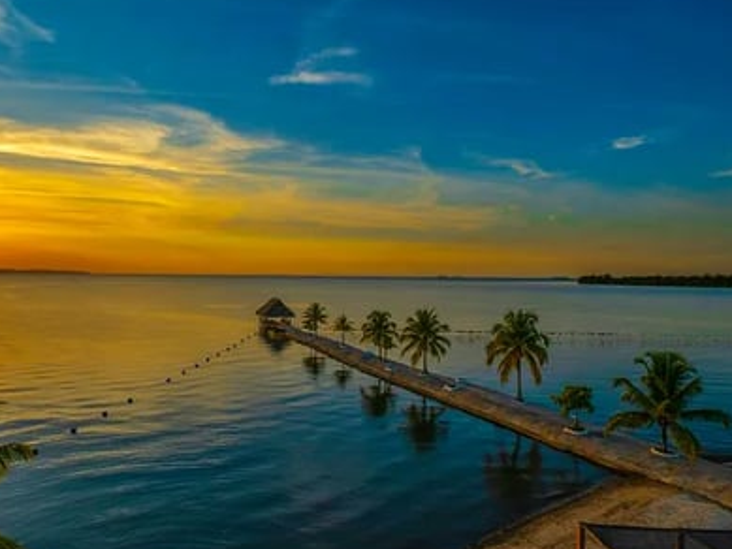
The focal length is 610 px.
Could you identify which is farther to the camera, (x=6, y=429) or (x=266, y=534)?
(x=6, y=429)

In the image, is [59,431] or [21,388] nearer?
[59,431]

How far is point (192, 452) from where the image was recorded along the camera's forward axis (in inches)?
1932

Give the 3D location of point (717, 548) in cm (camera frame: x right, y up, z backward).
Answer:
(1148, -903, -2101)

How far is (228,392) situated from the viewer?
7510 centimetres

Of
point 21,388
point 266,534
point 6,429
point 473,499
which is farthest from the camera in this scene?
point 21,388

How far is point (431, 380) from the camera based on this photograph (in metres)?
79.5

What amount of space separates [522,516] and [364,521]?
9489mm

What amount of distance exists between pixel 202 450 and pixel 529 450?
89.7 feet

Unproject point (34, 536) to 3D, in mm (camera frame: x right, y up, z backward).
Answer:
(-18356, -14549, -32659)

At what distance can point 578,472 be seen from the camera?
151 ft

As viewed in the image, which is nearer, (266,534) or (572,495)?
(266,534)

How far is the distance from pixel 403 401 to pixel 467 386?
7889 millimetres

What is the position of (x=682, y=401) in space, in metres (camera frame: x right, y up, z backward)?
(21.65, -8.82, -43.64)

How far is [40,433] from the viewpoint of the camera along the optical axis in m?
52.2

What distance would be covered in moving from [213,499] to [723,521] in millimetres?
29026

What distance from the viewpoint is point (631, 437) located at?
5163cm

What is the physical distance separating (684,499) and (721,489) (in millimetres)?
2217

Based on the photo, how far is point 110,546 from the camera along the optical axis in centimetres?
3155

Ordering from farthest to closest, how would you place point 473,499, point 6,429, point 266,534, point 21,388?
point 21,388
point 6,429
point 473,499
point 266,534

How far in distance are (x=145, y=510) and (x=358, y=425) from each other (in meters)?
27.3

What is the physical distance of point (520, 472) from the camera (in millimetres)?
46057

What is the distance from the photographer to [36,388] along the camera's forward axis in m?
71.1
